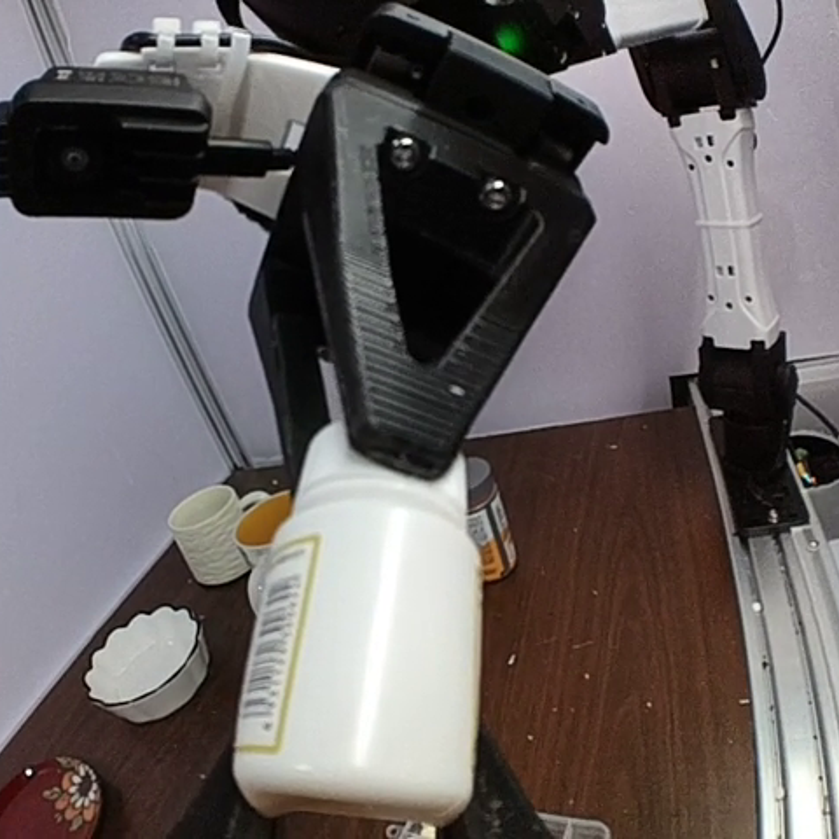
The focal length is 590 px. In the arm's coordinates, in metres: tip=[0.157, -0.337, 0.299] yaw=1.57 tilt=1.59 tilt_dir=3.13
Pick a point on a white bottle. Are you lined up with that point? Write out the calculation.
White bottle: at (362, 677)
Where the gripper would land, going straight down: (359, 742)
Gap right in the picture ≈ 0.011 m
Gap up in the picture ≈ -0.016 m (measured in the arm's xy plane; from this camera angle, the point appears above the landing spot)
Picture right, in the arm's axes = (cos(yaw), sin(yaw)) = (cos(1.57), sin(1.57)) = (0.001, 1.000)
Picture up, in the arm's axes = (-sin(yaw), cos(yaw)) = (-1.000, 0.001)
Move = gap right × picture right + gap up × picture up = 0.011 × (0.001, 1.000) + (-0.016) × (-1.000, 0.001) = (0.016, 0.011) m
New position = tip + move = (0.157, -0.337) + (0.016, 0.011) = (0.173, -0.326) m
Distance to move = √(0.016² + 0.011²) = 0.019 m
Lined up (within 0.02 m)? 0.019 < 0.02, so yes
